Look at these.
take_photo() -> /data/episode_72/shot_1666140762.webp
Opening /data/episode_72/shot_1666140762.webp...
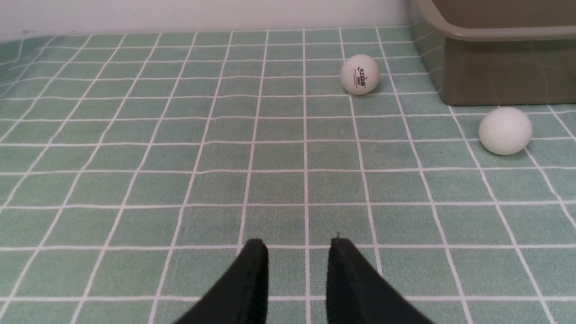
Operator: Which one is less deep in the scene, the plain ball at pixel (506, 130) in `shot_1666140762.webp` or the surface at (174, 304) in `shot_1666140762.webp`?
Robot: surface at (174, 304) in `shot_1666140762.webp`
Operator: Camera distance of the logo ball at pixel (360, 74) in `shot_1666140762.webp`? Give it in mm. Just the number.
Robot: 402
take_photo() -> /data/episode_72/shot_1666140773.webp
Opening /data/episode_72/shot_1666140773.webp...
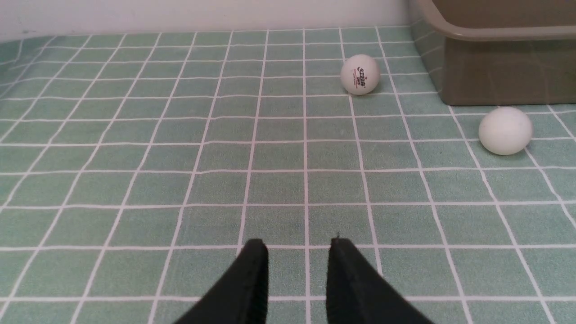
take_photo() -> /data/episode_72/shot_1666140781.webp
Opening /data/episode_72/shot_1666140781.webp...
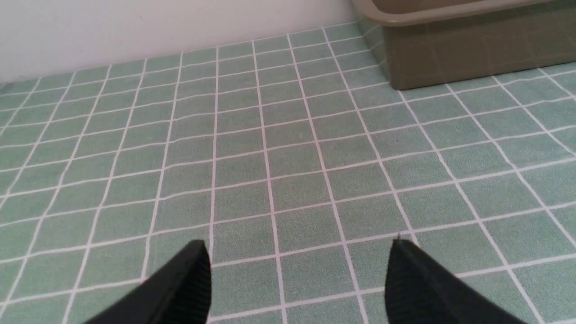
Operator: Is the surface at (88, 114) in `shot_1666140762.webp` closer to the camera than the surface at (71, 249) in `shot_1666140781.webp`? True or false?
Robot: False
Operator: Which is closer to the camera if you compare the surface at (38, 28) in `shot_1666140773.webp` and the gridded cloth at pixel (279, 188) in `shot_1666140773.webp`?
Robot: gridded cloth at pixel (279, 188) in `shot_1666140773.webp`
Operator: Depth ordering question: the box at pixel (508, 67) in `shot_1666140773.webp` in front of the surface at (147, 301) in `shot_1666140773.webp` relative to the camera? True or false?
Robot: False
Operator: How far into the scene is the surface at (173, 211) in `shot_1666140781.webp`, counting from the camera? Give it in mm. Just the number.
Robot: 332
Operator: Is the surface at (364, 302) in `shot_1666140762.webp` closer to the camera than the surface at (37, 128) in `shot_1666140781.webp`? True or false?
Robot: True
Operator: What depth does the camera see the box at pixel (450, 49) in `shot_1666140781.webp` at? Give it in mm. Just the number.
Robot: 372
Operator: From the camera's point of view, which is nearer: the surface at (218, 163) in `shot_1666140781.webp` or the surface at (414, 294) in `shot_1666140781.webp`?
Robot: surface at (414, 294) in `shot_1666140781.webp`
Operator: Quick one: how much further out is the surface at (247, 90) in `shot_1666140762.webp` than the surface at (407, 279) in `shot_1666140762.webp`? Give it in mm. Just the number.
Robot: 175
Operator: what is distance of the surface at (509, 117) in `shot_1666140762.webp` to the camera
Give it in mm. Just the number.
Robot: 332
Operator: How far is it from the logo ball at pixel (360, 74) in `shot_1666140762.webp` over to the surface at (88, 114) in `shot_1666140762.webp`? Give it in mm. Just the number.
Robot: 277
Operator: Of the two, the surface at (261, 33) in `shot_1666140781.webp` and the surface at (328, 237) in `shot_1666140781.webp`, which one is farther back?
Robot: surface at (261, 33) in `shot_1666140781.webp`
